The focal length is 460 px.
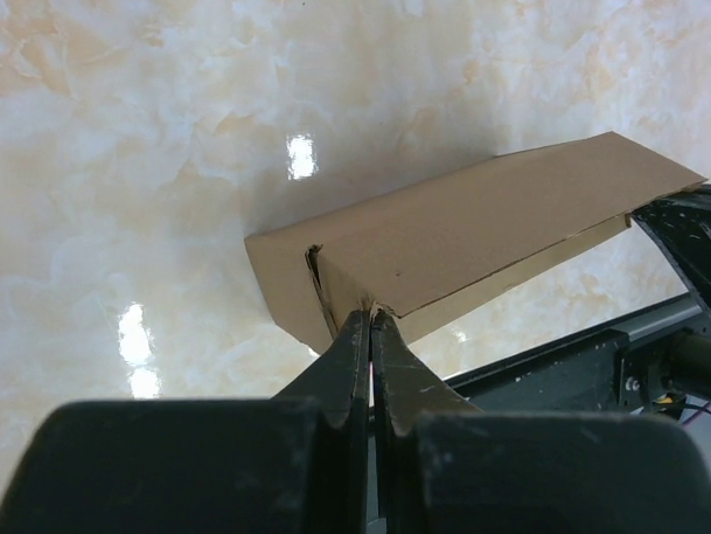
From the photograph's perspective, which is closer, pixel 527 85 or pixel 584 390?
pixel 527 85

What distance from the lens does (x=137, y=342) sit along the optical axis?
0.22m

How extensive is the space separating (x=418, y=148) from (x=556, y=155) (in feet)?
0.29

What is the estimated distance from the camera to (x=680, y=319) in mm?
459

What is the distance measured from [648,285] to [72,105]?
18.88 inches

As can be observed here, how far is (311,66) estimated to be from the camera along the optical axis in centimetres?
23.8

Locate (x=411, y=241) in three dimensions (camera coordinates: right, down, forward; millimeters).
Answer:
(19, -9, 155)

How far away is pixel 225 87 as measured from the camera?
0.22 metres

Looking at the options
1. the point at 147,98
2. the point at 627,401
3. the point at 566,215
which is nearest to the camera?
the point at 566,215

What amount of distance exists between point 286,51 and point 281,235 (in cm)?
9.6

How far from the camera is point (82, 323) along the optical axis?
21.1 centimetres

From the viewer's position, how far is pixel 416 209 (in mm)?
169

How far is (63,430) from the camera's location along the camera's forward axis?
3.4 cm

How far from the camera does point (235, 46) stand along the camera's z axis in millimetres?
219

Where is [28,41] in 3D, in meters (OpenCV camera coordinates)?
(-0.130, -0.090, 0.183)

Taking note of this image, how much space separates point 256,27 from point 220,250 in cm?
11.1

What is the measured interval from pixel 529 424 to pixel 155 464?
0.03m

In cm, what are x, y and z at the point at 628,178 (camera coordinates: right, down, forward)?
(12.7, -4.1, 20.6)

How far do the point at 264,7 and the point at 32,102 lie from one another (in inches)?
4.38

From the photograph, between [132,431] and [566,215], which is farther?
[566,215]

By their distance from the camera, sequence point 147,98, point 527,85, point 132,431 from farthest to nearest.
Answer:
point 527,85, point 147,98, point 132,431

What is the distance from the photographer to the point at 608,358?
1.373ft
